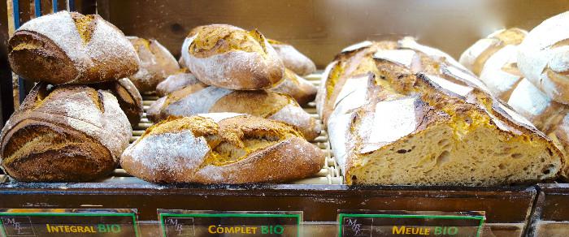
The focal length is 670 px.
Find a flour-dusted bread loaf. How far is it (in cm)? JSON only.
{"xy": [433, 127], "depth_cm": 87.1}
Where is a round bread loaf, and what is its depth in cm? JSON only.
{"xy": [221, 152], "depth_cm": 92.5}
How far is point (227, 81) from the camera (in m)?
1.060
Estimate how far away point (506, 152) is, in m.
0.894
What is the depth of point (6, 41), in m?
1.018
